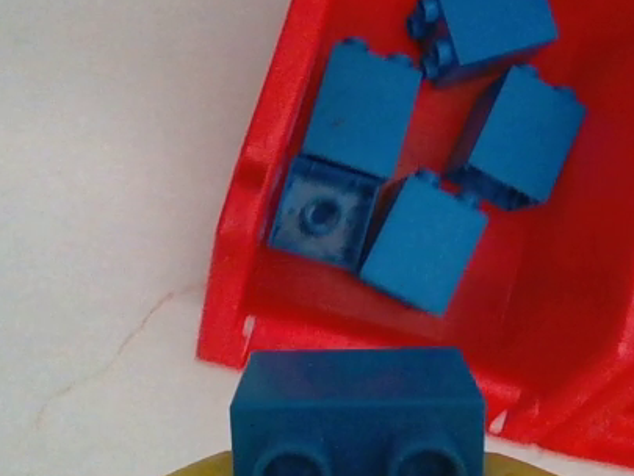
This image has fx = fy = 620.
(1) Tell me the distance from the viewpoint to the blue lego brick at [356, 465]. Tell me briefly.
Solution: I'd estimate 7.4 centimeters.
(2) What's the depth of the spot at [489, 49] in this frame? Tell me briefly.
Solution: Depth: 20.8 centimeters.
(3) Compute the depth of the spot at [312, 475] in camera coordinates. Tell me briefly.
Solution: 7.5 centimeters, roughly.
